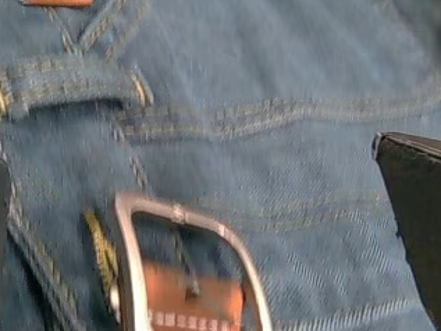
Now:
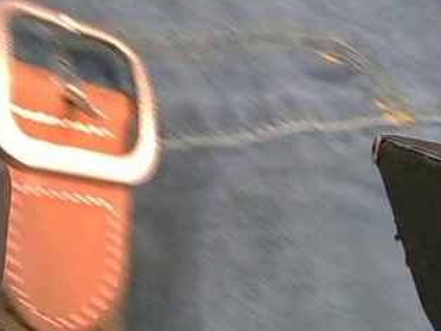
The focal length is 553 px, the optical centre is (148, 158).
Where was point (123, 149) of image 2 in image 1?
out of view
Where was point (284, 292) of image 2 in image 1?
out of view
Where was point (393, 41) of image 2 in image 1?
out of view
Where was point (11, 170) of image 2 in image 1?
out of view
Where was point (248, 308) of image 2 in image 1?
out of view
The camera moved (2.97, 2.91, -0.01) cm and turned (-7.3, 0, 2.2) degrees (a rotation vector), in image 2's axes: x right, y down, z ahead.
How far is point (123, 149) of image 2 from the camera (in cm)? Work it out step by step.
Same point in image 1: out of view, so can't triangulate
Depth ~ 13.5 cm
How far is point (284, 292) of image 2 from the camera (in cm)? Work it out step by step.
Same point in image 1: out of view, so can't triangulate
Depth ~ 13.9 cm
